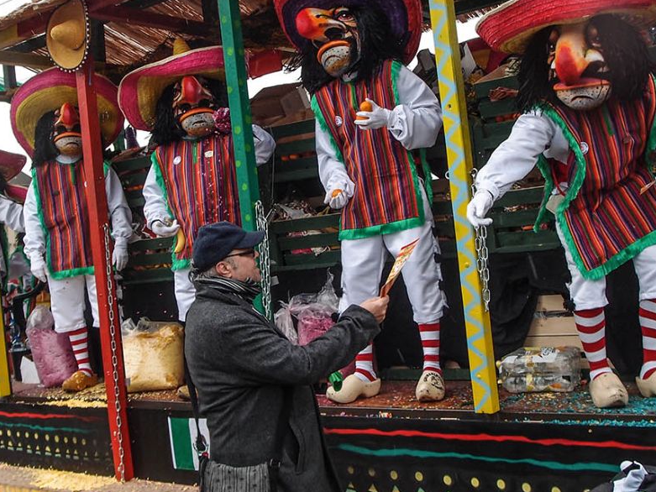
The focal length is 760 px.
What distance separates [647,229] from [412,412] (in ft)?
4.14

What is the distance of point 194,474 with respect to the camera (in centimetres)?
427

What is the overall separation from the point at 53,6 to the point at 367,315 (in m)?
3.15

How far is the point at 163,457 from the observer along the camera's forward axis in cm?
440

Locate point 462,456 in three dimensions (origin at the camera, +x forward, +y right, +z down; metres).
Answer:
(3.28, 0.57, 0.89)

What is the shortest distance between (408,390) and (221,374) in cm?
167

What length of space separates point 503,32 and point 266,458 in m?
1.99

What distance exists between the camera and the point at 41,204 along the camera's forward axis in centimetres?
529

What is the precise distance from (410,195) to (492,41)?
2.76ft

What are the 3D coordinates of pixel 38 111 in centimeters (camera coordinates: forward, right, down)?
(527, -202, -94)

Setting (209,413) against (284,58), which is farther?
(284,58)

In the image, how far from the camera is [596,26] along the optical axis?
10.1ft

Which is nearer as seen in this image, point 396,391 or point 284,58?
point 396,391

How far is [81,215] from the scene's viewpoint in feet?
17.1

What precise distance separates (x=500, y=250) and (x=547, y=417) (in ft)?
2.85

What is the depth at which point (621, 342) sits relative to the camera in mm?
3725

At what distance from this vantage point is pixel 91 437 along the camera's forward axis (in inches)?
187

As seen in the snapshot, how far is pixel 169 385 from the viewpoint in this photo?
4.69 meters

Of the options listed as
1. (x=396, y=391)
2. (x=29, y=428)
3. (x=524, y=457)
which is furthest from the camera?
(x=29, y=428)

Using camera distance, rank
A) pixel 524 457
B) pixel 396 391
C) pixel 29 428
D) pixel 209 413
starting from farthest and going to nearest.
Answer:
pixel 29 428 → pixel 396 391 → pixel 524 457 → pixel 209 413

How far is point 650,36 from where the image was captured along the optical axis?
340cm

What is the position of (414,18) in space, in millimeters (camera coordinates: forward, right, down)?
(3917, 447, -1175)

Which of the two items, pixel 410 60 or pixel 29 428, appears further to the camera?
pixel 29 428
